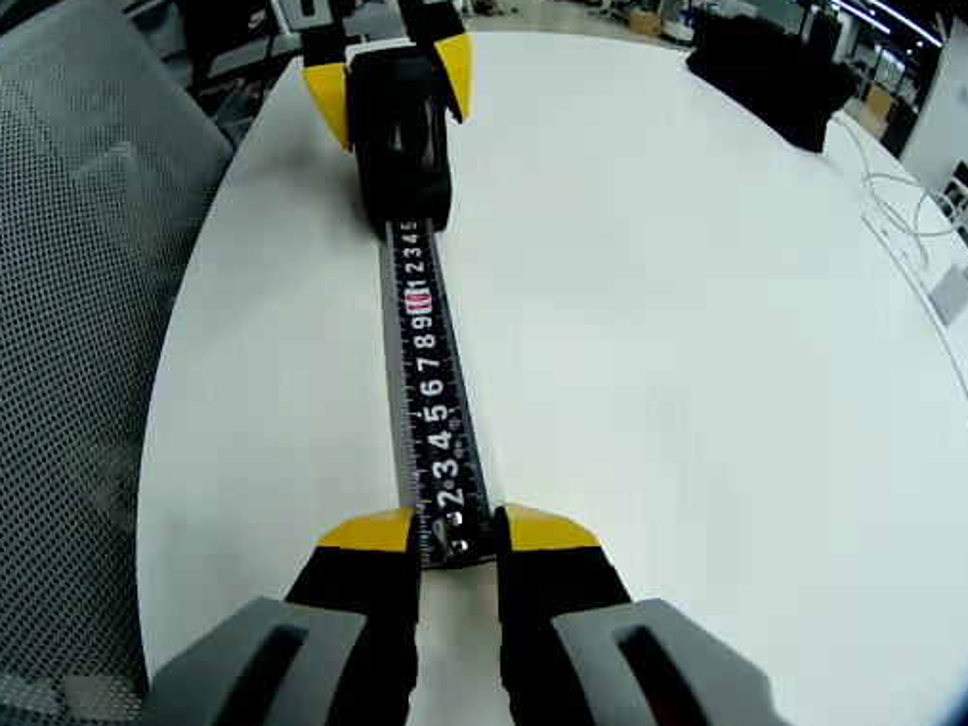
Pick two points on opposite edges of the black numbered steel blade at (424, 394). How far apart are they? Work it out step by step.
Real span: about 2.5 cm
Edge pixels: (394, 401), (465, 387)
Span in pixels = sqrt((465 - 394)^2 + (401 - 387)^2) = 72 px
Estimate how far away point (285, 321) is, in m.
0.175
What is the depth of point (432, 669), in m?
0.094
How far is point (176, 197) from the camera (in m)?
0.223
